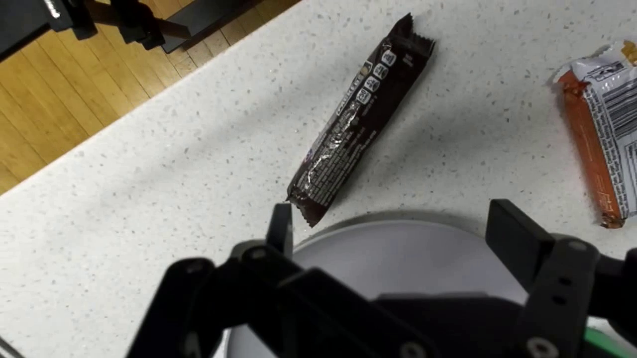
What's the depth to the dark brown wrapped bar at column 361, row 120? 21.8 cm
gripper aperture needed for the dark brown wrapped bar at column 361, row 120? 3.1 cm
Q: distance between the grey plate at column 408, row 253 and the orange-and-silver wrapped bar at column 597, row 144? 14.1 cm
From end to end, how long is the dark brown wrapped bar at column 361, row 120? 13.2 cm
